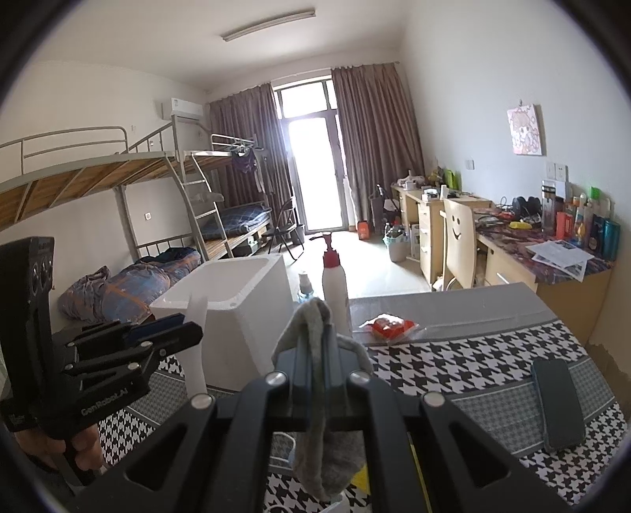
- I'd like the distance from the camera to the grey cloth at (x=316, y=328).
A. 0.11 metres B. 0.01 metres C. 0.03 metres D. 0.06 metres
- A.
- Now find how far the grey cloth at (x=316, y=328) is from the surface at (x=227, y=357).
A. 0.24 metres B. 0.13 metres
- A.
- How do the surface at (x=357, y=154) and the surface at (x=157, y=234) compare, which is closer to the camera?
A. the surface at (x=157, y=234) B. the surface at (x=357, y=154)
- A.
